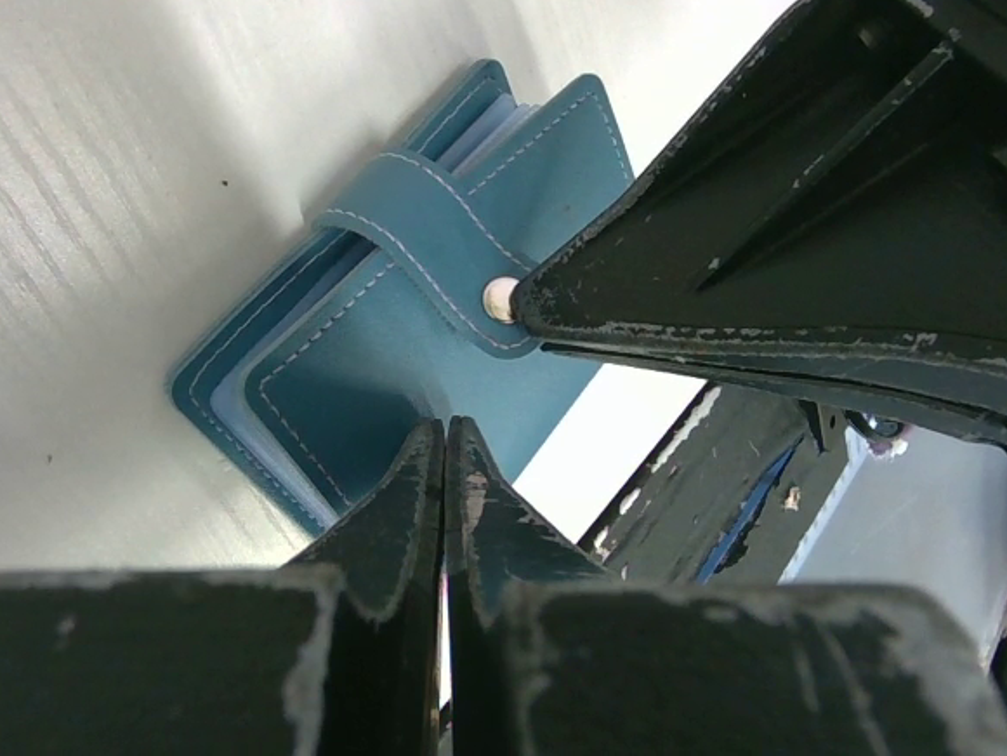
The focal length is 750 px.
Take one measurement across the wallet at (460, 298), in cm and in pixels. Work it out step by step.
Physical size ≈ 11.3 cm
Opposite edges: (274, 501), (617, 128)
Size in the image = sqrt((617 - 274)^2 + (501 - 128)^2) = 507 px
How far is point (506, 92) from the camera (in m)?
0.17
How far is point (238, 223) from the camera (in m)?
0.14
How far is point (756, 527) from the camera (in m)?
0.30
